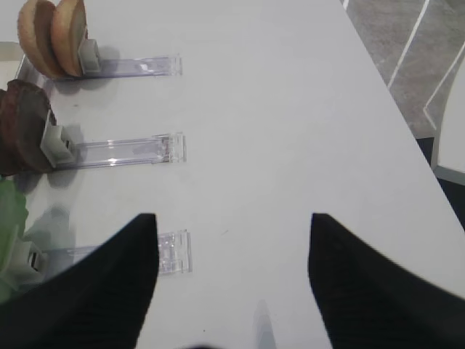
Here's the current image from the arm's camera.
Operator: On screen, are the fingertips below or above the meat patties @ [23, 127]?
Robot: below
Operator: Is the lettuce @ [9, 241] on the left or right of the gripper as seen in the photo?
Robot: left
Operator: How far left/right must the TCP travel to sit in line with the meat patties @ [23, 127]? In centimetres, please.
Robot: left: 16.9 cm
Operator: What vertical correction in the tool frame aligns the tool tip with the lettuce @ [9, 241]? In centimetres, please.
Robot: down: 6.6 cm
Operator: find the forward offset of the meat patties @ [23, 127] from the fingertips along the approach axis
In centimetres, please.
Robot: 18.2 cm
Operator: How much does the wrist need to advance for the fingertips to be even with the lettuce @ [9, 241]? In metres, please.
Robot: 0.112 m
